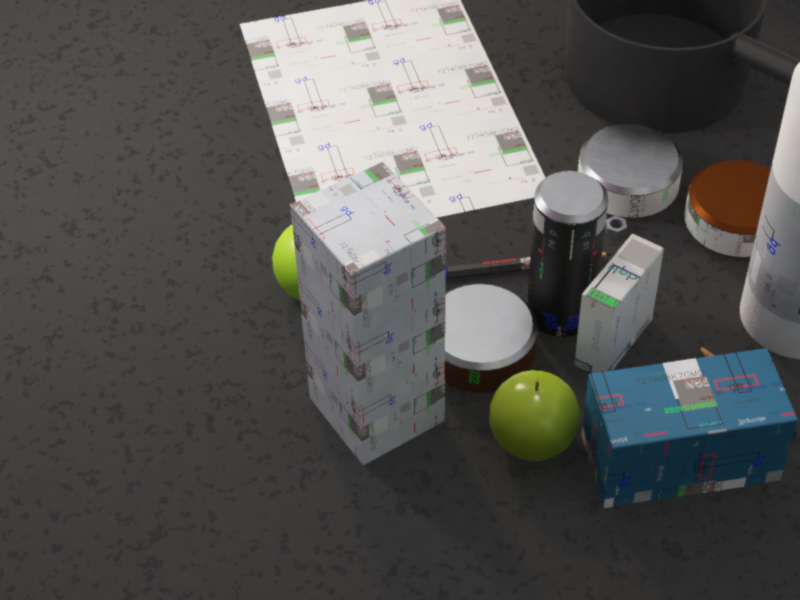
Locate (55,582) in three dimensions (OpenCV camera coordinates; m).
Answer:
(-0.236, 0.193, 1.037)

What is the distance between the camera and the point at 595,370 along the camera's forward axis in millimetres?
1142

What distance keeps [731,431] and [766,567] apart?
98 millimetres

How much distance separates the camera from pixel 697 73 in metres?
1.272

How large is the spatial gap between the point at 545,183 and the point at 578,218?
0.040 meters

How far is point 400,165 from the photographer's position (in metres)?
1.302

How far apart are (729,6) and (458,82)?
25.6 cm

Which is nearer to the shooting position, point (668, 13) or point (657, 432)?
point (657, 432)

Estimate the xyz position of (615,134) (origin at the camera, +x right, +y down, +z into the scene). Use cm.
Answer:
(18.1, -13.9, 127.2)

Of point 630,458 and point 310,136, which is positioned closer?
point 630,458

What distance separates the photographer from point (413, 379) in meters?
1.060

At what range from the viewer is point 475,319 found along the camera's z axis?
1.140 metres

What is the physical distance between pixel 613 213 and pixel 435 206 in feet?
0.485

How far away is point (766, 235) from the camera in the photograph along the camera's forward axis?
1098 millimetres

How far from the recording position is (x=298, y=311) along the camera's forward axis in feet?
3.921

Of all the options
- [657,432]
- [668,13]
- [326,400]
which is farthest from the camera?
[668,13]

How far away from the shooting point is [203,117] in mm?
1348
